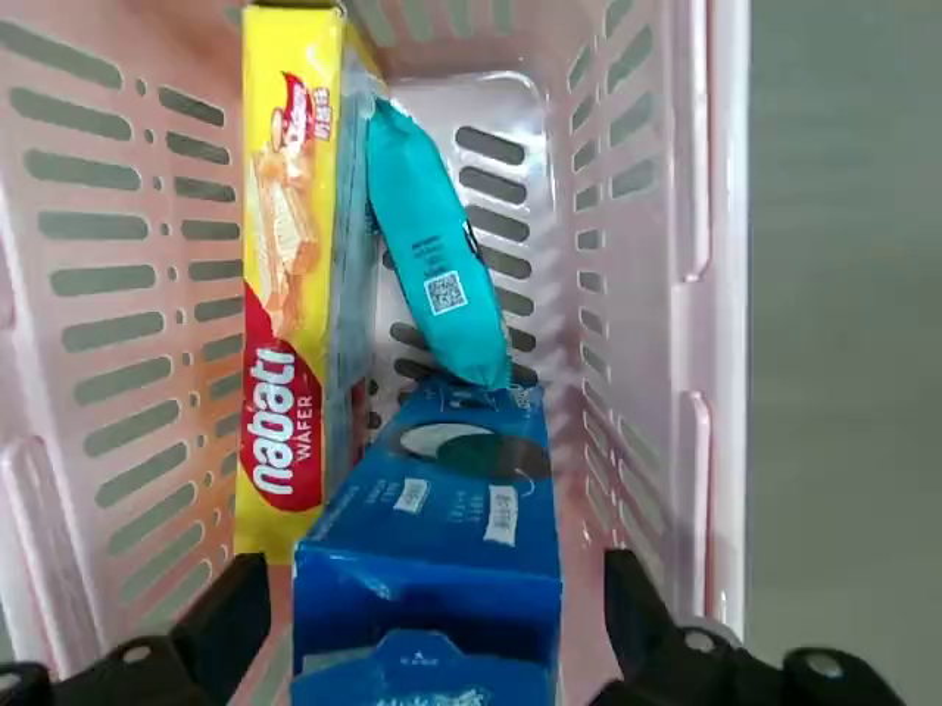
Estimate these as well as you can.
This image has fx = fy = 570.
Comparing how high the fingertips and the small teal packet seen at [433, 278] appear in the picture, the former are lower.
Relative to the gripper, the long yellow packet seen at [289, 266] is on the left.
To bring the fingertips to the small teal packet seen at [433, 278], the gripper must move 8 mm to the left, 76 mm up and 90 mm forward.
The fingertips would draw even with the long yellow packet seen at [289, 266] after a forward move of 43 mm.
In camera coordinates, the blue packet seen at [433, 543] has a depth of 128 mm.
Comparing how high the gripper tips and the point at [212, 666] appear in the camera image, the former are higher.
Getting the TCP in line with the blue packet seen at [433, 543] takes 0 mm to the left and 15 mm up.
